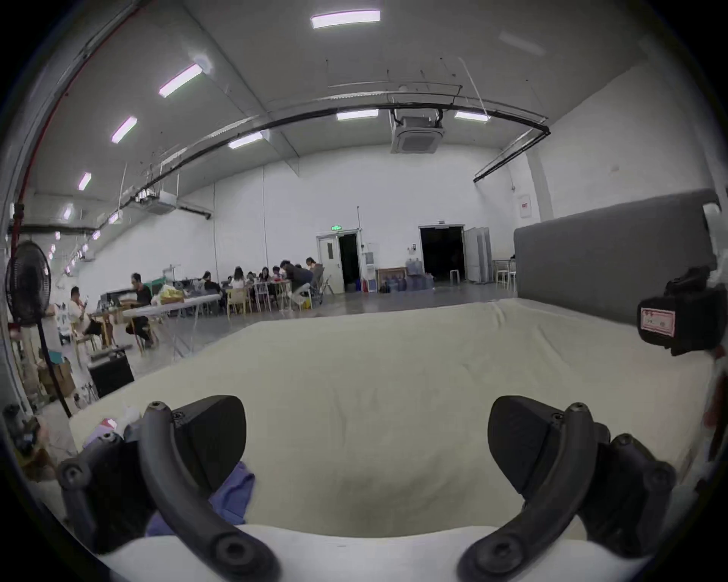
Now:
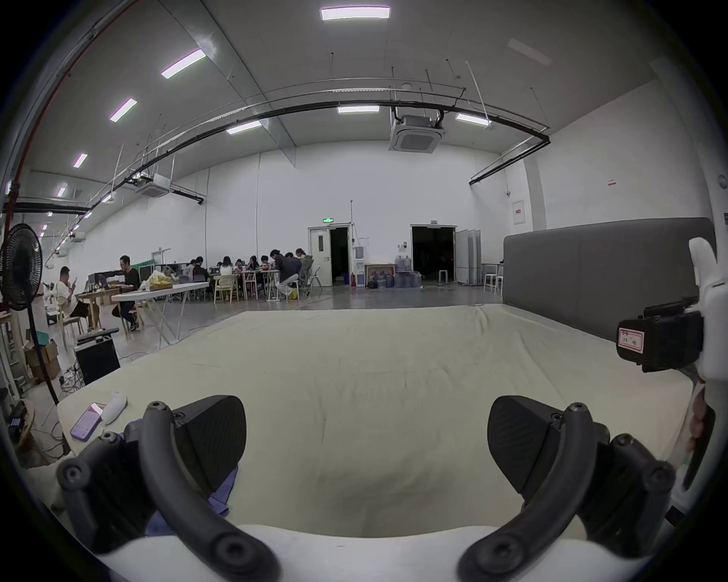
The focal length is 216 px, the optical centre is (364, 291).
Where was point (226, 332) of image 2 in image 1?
[240, 342]
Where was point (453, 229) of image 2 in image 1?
[461, 227]
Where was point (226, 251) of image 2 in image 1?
[236, 263]
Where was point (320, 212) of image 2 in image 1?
[328, 219]
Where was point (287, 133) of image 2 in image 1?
[288, 143]
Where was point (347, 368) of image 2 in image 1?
[363, 371]
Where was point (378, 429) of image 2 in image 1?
[399, 430]
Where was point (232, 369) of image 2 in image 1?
[246, 377]
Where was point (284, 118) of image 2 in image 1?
[284, 128]
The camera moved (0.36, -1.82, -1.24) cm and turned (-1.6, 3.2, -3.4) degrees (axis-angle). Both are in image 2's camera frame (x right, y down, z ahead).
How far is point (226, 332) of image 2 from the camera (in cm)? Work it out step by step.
Same point in image 1: (240, 342)
Lens distortion: too large to triangulate
Estimated depth: about 96.6 cm
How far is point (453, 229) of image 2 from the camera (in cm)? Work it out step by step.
Same point in image 1: (461, 227)
Lens distortion: too large to triangulate
Estimated depth: about 709.9 cm
